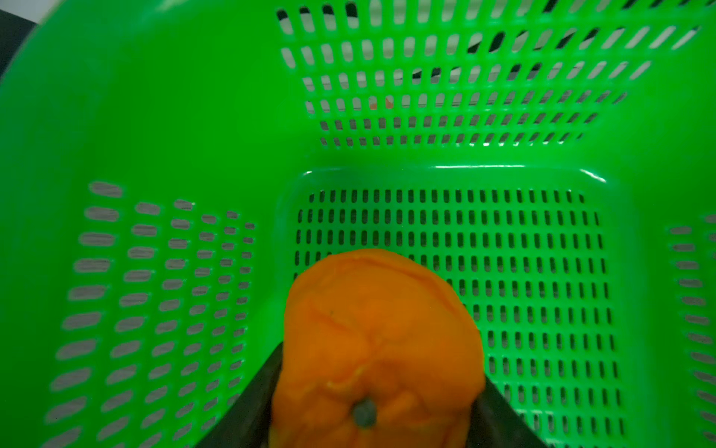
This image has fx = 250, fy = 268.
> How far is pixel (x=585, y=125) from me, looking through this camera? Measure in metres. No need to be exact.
0.12 m, roughly.
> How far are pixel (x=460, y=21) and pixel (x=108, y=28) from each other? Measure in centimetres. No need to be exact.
Estimated: 10 cm.
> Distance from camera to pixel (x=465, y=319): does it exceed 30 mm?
yes
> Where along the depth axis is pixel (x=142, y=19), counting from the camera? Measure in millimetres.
Approximately 67 mm.
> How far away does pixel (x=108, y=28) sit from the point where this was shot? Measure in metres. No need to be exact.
The depth is 0.06 m.
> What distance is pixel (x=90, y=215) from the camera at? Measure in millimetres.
I'd estimate 73 mm.
